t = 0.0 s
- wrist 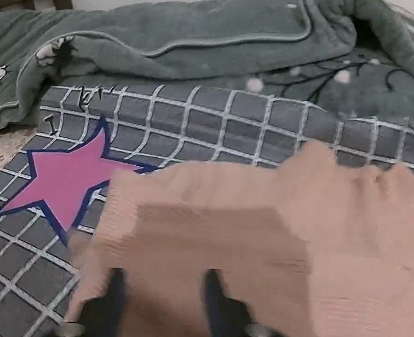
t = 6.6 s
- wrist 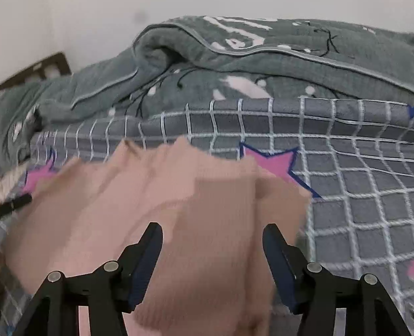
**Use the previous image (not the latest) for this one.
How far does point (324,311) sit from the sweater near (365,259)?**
Roughly 57mm.

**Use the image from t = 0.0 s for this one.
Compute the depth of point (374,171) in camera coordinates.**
Roughly 256mm.

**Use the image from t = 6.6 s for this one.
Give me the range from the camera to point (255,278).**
Roughly 131mm.

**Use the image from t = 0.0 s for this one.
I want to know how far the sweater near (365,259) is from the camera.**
Roughly 176mm.

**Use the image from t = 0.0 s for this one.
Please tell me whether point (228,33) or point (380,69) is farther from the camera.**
Point (228,33).

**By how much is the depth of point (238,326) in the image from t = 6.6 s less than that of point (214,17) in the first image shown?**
278mm.

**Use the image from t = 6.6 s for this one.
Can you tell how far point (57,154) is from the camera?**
Roughly 394mm.

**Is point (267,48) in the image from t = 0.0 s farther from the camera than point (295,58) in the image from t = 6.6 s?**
Yes.

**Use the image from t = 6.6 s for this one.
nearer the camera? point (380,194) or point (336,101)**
Point (380,194).

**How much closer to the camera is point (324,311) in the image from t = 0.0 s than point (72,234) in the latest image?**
62mm.

